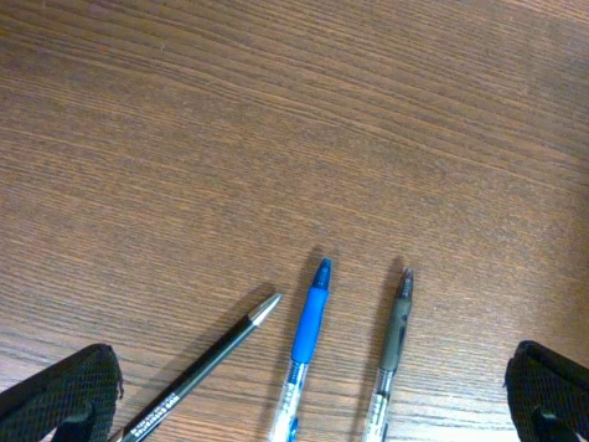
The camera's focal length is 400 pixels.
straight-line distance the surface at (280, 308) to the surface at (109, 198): 11 centimetres
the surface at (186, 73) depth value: 22 centimetres
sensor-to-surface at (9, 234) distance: 22 centimetres
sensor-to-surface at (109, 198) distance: 22 centimetres
